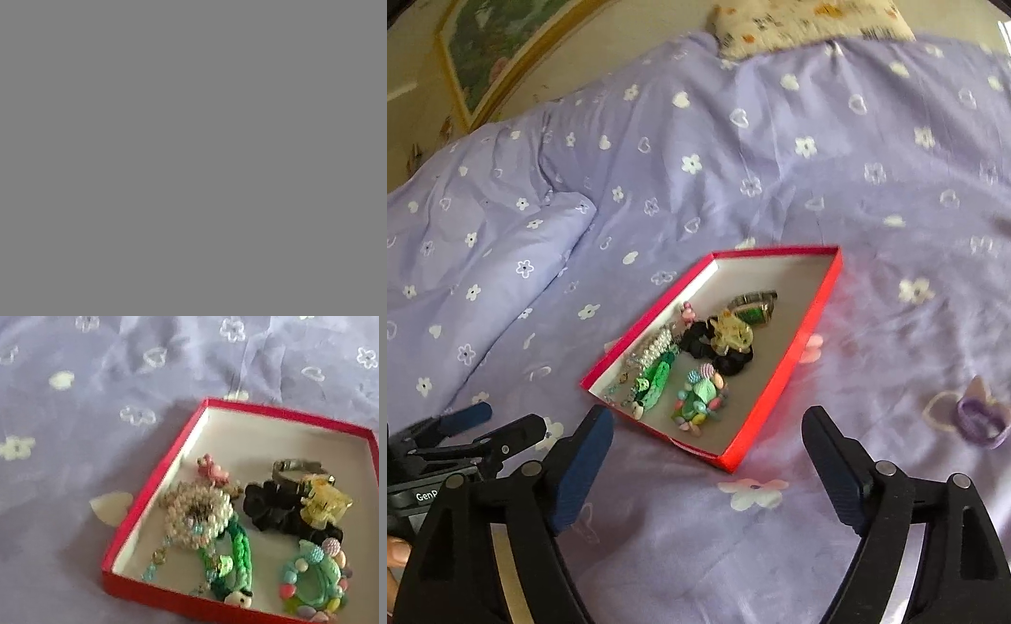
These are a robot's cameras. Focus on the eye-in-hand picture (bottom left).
Okay, pixel column 252, row 456 versus pixel column 199, row 330: which one's closer to the camera?
Answer:
Pixel column 252, row 456.
Depth check: is pixel column 230, row 438 in front of pixel column 41, row 344 from the camera's point of view? Reply YES or NO.
Answer:
YES.
Depth to pixel column 192, row 376, please.
Answer:
Roughly 50.4 cm.
depth of pixel column 20, row 605
Answer:
Roughly 20.3 cm.
Estimate the distance from the camera to pixel column 308, row 485.
Answer:
Roughly 28.4 cm.
How far is pixel column 308, row 485 away from pixel column 41, row 344?
Answer:
Roughly 47.1 cm.
